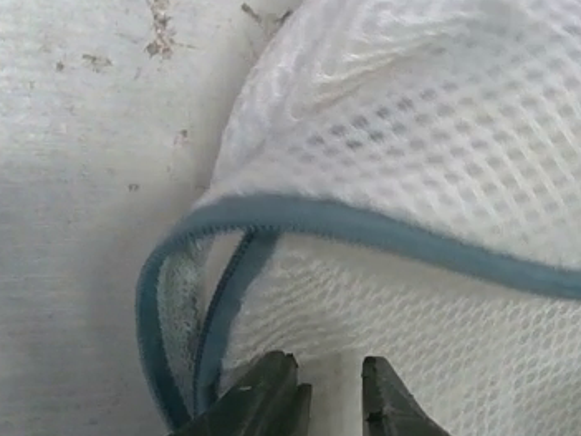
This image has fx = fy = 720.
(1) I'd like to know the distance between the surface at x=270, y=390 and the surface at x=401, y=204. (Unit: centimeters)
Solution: 4.1 cm
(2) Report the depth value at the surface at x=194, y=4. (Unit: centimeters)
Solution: 15.6 cm
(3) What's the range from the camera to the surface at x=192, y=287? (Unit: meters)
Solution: 0.152 m
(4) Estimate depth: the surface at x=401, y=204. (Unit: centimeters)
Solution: 12.9 cm
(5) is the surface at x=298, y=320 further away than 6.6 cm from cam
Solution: yep
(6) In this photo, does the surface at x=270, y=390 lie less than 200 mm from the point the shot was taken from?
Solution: yep
